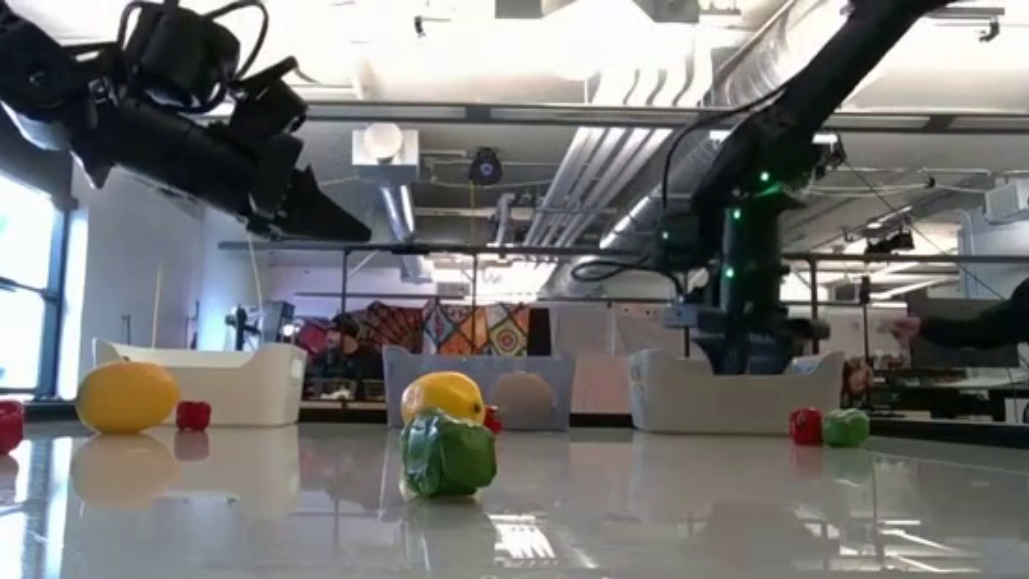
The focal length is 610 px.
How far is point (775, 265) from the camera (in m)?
0.603
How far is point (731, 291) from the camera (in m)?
0.610
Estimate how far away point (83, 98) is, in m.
0.432
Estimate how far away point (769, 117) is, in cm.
59.3
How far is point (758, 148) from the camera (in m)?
0.594
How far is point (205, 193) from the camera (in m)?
0.471
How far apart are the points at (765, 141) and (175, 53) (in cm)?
52.6
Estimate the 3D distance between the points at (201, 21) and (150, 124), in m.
0.092
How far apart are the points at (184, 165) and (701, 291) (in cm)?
51.3
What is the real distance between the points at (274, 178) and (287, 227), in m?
0.071
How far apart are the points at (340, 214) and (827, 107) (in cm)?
46.7
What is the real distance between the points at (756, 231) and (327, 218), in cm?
41.5
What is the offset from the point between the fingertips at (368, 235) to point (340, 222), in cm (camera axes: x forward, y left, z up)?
-1.9, 2.1, 0.8
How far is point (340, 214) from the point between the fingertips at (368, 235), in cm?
3.2
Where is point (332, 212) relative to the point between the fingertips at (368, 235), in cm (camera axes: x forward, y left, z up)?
-2.4, 2.6, 1.4
